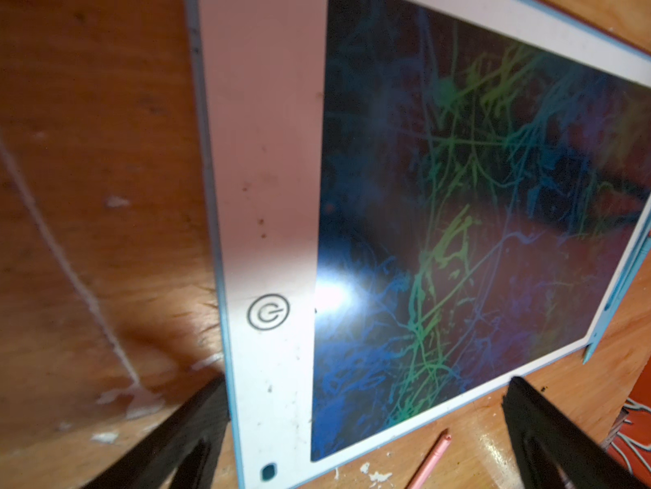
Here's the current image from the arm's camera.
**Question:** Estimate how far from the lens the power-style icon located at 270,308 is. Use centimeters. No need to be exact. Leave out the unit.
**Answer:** 9

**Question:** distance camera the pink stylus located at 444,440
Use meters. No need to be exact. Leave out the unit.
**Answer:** 0.18

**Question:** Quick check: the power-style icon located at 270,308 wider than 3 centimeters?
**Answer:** No.

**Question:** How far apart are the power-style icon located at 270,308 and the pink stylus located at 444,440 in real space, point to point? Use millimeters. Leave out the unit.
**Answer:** 160

